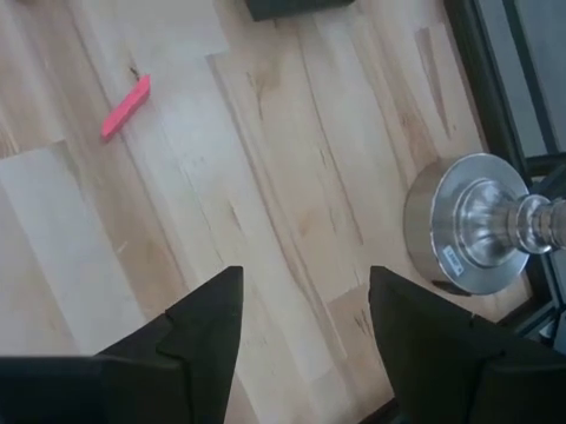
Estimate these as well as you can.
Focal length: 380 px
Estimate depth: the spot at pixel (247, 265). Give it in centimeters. 28.9 centimeters
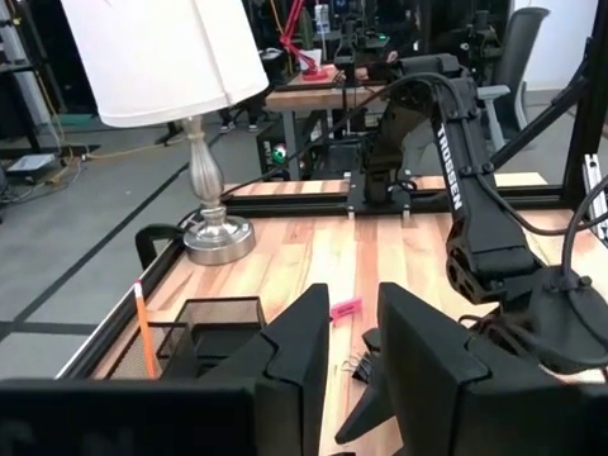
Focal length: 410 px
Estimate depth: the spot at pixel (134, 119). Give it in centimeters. 54.4 centimeters
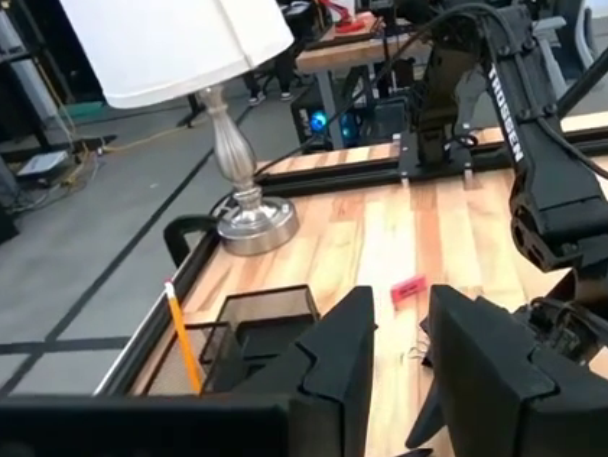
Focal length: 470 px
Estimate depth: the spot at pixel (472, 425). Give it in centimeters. 7.4 centimeters
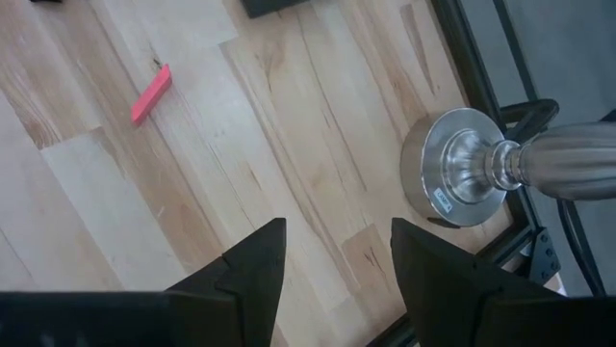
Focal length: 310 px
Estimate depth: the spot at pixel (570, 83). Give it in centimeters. 174.5 centimeters
